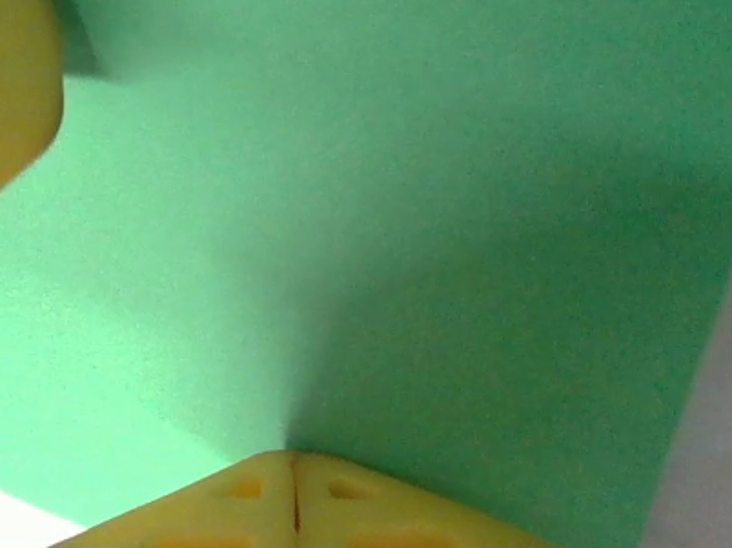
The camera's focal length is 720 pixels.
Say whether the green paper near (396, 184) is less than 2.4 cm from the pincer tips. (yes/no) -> no
